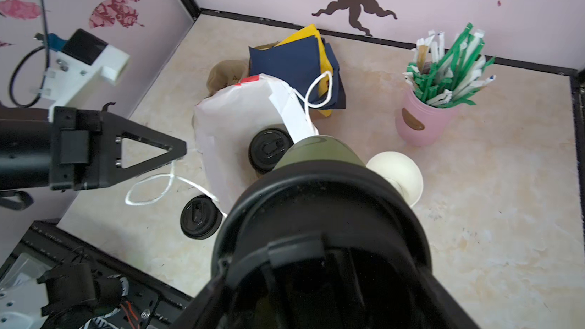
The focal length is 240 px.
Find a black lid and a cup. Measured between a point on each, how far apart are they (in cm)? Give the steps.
Black lid: at (271, 143), depth ≈ 44.7 cm
Cup: at (422, 121), depth ≈ 46.6 cm
Offset in the image plane ≈ 29.4 cm
Depth offset = 46.6 - 44.7 = 1.9 cm
Distance = sqrt(offset in the image plane^2 + depth offset^2) = sqrt(29.4^2 + 1.9^2) = 29.5 cm
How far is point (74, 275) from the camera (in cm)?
40.1
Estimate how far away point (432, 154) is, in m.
0.544
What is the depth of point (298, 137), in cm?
35.2
